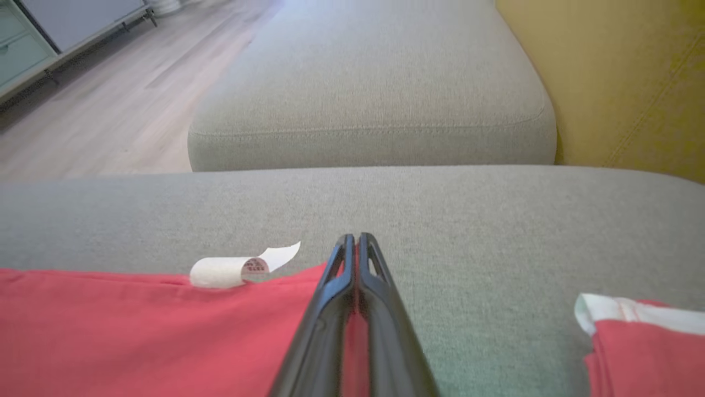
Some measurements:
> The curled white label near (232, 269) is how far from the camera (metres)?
About 0.164m.
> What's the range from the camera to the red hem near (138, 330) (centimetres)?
Close to 15.3cm.
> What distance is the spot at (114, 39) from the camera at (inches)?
84.4in.
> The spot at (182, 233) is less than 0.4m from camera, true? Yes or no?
yes
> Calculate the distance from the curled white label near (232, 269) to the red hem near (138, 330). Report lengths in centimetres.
Somewhere around 6.2cm.
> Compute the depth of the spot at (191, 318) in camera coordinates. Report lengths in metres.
0.151m from the camera.
